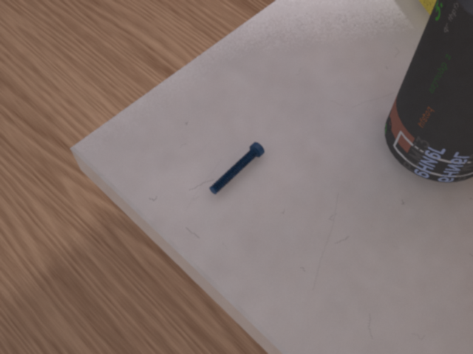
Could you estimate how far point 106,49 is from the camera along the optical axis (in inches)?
49.02

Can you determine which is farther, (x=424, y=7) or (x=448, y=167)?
(x=424, y=7)

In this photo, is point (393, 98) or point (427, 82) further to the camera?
point (393, 98)

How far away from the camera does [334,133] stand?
1.072 feet

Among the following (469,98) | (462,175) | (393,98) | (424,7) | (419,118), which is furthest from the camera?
(424,7)

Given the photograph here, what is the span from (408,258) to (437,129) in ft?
0.24

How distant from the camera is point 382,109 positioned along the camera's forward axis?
0.34 m

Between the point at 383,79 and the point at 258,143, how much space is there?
0.11 m

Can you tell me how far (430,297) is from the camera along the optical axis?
0.27 metres

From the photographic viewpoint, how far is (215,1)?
1.34 meters

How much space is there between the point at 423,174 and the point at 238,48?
15.7 cm

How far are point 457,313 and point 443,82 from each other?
121mm

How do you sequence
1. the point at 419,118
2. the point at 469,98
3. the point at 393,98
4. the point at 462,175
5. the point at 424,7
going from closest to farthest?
the point at 469,98, the point at 419,118, the point at 462,175, the point at 393,98, the point at 424,7

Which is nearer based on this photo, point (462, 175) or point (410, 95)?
point (410, 95)

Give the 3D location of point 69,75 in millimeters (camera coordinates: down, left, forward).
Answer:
(-241, 397, 1200)

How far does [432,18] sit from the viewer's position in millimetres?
243

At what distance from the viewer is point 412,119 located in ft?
0.92

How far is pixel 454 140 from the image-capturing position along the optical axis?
0.27 m

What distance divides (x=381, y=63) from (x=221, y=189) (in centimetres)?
15.3

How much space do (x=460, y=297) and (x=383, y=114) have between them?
0.13 metres

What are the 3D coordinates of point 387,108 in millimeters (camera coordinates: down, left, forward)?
(-46, -101, 337)

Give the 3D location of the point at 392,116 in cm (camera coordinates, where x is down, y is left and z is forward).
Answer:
(-3.7, -9.4, 30.4)

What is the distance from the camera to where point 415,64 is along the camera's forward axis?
265mm
